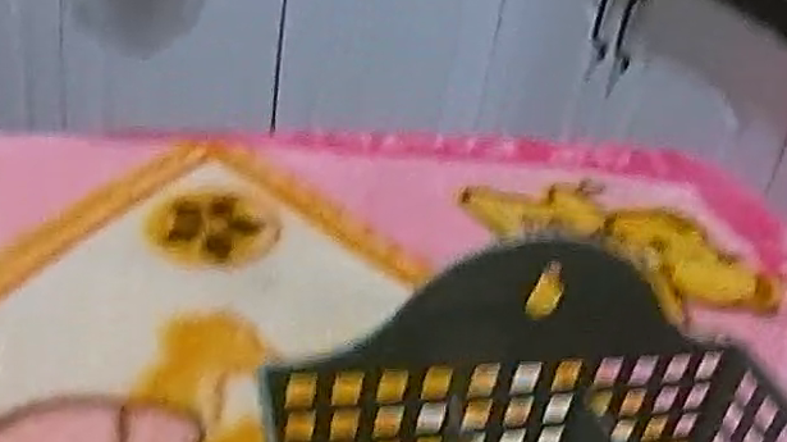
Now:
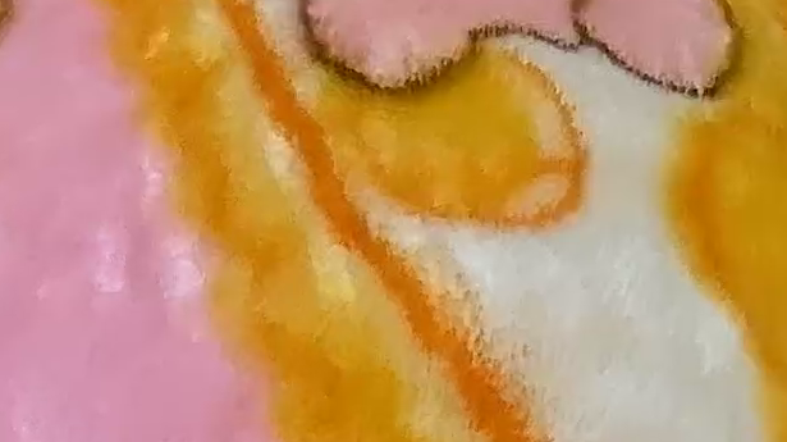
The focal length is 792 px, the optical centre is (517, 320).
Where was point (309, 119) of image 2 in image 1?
out of view
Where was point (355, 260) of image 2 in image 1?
out of view
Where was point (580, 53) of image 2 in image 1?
out of view
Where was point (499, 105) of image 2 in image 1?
out of view
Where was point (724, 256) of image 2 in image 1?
out of view
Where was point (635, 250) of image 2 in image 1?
out of view
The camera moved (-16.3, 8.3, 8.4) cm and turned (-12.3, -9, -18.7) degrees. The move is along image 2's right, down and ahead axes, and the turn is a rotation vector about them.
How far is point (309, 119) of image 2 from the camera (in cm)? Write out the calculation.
Same point in image 1: out of view, so can't triangulate
Depth by eye ≈ 15.6 cm
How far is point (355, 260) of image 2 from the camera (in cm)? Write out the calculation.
Same point in image 1: out of view, so can't triangulate
Depth by eye ≈ 13.9 cm
